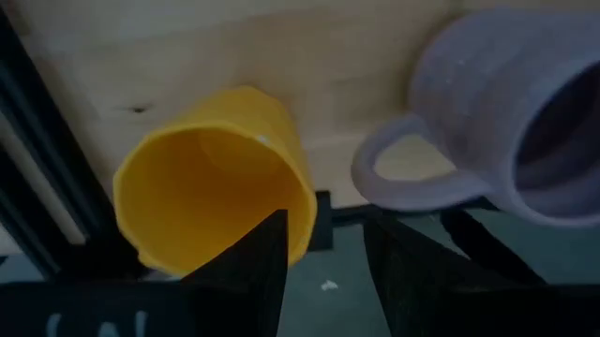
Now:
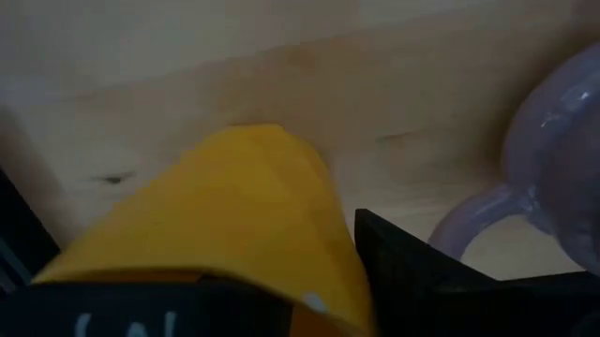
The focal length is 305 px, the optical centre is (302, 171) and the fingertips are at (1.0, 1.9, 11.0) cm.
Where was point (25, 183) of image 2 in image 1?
[69, 110]
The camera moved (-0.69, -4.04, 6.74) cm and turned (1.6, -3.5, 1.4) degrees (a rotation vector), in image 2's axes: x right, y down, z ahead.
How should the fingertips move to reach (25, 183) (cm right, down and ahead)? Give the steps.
Match in image 1: (69, 110)
Lens distortion: small
With the camera's turn undone = (69, 110) rotated by (-1.6, 3.5, -1.4) degrees = (97, 126)
Parallax in x = 97 − 25 = 72 px
Pixels from centre = 97 − 302 = -205 px
Depth = (focal length × move right − pixels from centre × move ahead) ÷ parallax = (305 × (-0.69) − (-205) × 6.74) ÷ 72 = (-210.45 − (-1381.7)) ÷ 72 = 1171.25 ÷ 72 = 16.3 cm
Right of the camera ≈ -15.0 cm
Down from the camera ≈ 0.7 cm
From the fingertips = (right, down, depth) − fingertips = (-15.0, 0.7, 16.3) − (1.0, 1.9, 11.0) = (-16.0, -1.2, 5.3) cm
If I closed now, would that point be between the fingertips? no
